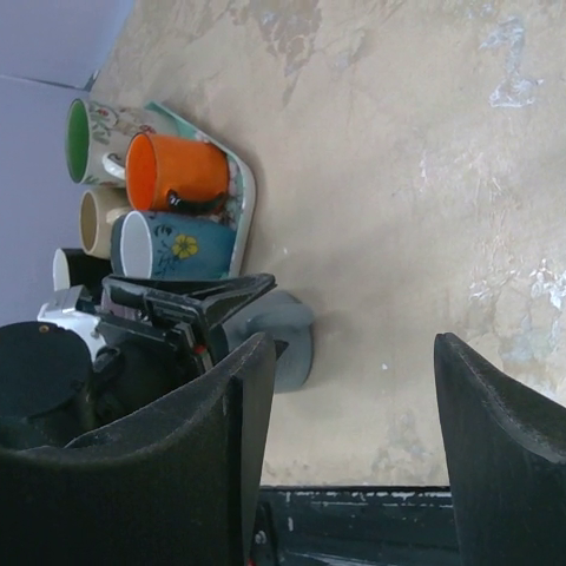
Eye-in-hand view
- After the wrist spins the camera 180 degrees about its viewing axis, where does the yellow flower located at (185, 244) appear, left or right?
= right
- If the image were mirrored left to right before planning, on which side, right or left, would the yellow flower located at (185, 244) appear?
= right
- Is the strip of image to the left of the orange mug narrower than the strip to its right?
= yes
